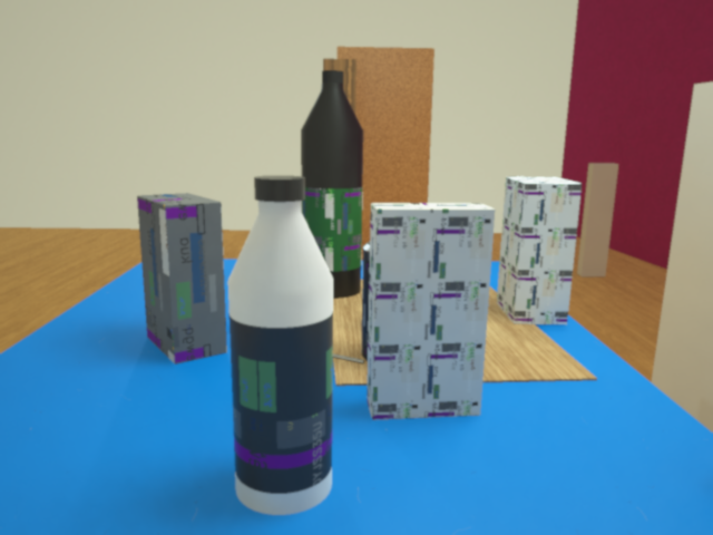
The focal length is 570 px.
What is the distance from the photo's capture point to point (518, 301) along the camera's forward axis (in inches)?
27.96

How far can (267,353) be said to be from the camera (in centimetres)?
33.4

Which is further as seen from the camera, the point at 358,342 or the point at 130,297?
the point at 130,297

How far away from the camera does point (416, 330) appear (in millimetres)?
464

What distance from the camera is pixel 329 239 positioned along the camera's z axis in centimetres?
79.5

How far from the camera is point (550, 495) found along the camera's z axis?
383 mm

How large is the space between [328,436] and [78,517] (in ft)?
0.526

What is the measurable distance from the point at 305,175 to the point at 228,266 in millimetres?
290

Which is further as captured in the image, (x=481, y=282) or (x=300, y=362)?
(x=481, y=282)

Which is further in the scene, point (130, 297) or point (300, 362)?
point (130, 297)

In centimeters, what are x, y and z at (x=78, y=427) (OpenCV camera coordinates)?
(-22.3, 12.8, 46.0)

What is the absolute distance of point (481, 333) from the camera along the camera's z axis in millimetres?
471

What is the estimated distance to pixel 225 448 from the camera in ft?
1.419

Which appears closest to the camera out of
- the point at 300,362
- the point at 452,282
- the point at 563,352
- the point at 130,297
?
the point at 300,362

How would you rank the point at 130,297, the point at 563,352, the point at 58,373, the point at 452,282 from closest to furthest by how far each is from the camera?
the point at 452,282, the point at 58,373, the point at 563,352, the point at 130,297

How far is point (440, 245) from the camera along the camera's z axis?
45.0 centimetres

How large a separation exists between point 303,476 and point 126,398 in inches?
9.07

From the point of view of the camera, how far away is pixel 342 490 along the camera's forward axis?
384 mm

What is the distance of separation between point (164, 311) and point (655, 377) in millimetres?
979

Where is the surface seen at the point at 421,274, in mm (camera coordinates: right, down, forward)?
(52, 6, 453)

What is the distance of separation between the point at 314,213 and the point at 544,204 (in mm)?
302

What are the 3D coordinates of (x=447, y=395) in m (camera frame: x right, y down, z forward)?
(0.076, 0.107, 0.480)

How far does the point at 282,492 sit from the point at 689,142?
3.308ft
